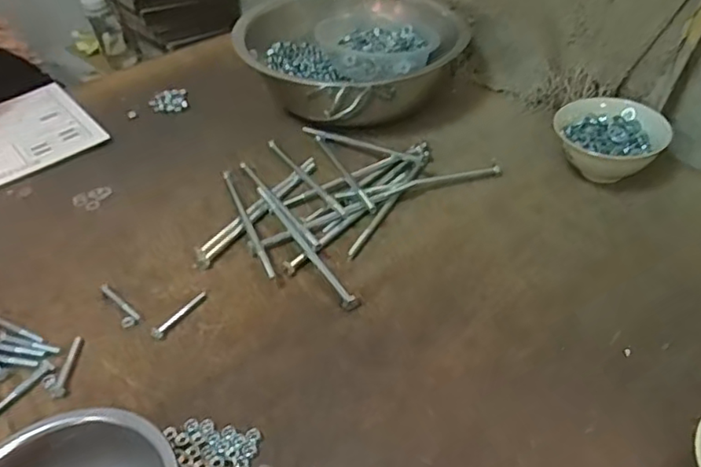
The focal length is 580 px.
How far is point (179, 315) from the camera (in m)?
0.607
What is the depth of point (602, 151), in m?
0.730
